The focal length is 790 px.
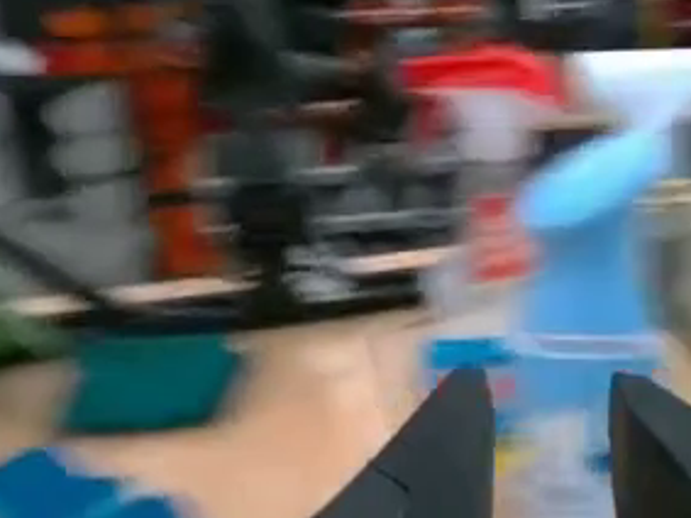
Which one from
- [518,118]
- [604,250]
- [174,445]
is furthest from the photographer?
[174,445]

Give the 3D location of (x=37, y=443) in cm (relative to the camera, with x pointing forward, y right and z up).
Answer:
(64.8, -23.0, -14.1)

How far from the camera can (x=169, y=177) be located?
9.102 ft

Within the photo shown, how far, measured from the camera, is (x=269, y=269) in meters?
0.795

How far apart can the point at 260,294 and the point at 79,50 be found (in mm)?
2189

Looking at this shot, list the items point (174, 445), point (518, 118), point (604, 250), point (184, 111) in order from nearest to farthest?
point (604, 250) < point (518, 118) < point (174, 445) < point (184, 111)

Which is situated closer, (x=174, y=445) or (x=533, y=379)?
(x=533, y=379)

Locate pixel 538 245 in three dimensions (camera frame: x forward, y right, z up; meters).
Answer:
(0.287, 0.072, 0.005)

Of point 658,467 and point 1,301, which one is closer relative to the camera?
point 658,467

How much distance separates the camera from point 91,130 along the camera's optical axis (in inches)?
110.88

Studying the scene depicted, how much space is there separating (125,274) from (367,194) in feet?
3.208

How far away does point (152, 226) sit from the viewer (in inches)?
112.37

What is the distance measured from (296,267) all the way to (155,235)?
84.38 inches

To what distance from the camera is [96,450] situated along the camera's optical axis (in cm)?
62.4

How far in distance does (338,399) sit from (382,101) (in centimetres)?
27.2

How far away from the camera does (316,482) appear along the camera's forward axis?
544mm

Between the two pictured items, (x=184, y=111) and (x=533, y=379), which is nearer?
(x=533, y=379)

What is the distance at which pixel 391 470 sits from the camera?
74 millimetres

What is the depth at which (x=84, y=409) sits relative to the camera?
25.81 inches

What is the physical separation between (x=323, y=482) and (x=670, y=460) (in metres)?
0.489

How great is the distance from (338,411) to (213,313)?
0.219m

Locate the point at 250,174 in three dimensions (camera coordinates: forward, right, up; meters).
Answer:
(0.749, -0.083, 0.077)

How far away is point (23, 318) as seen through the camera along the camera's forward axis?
71.5 cm
